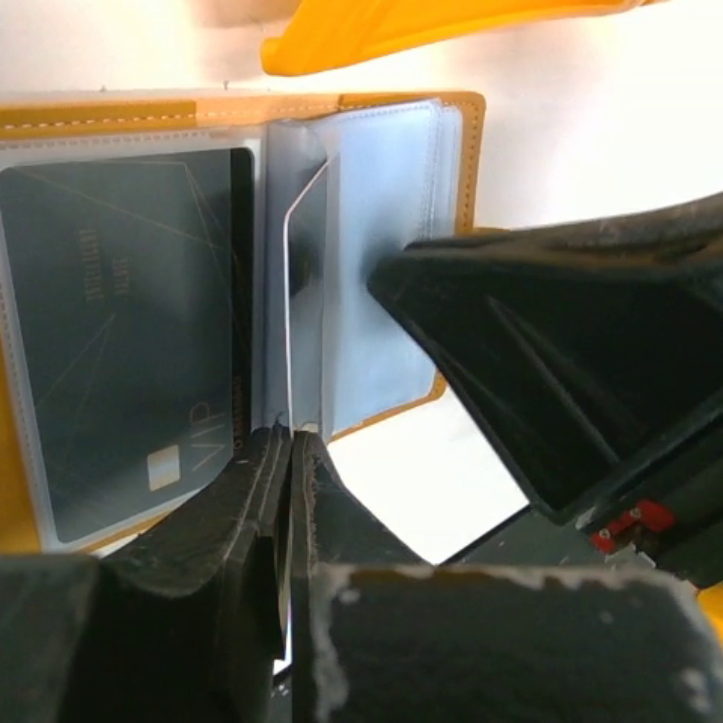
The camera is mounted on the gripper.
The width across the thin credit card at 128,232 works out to 5.3 cm.
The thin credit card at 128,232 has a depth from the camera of 13.5 cm.
